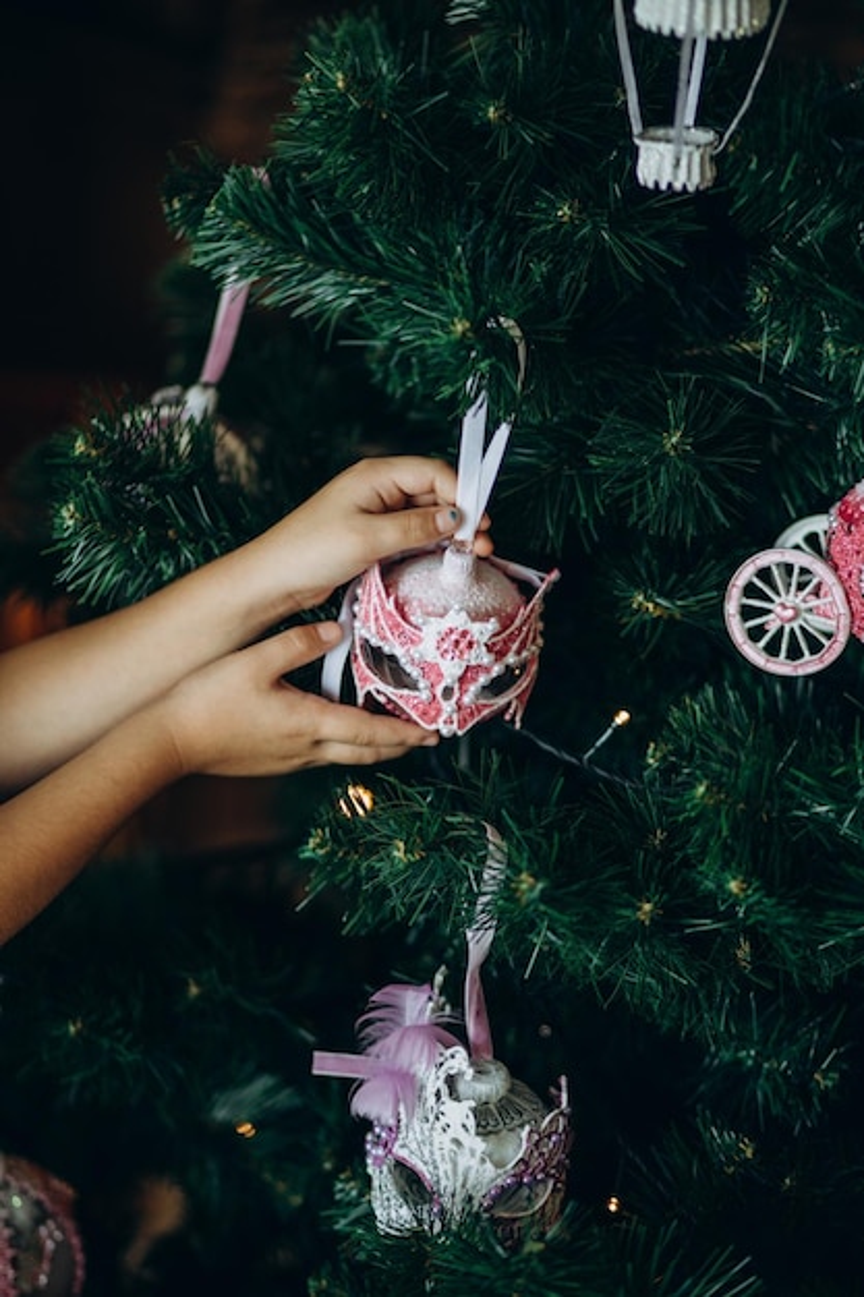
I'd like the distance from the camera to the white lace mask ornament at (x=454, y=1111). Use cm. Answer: about 92.2cm
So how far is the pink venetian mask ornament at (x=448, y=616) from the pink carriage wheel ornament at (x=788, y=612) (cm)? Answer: about 15.4cm
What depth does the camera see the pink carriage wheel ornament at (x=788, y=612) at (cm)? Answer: about 90.1cm
